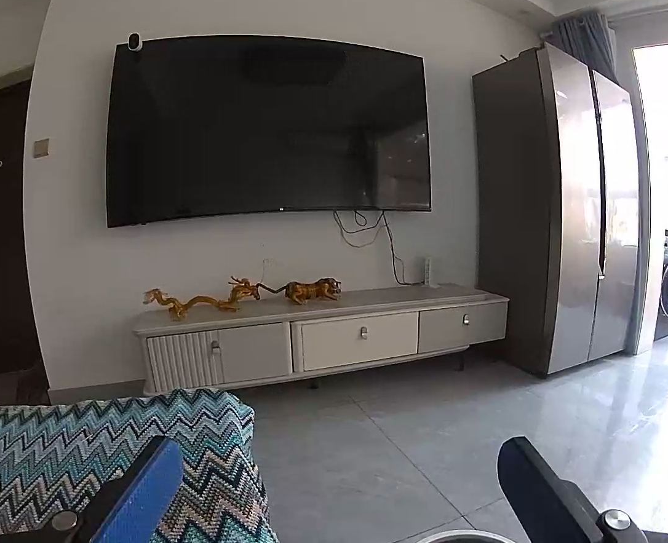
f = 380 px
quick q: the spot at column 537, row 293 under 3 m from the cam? Yes
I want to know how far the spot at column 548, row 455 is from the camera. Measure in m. 1.05
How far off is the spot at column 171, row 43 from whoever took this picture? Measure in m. 1.42
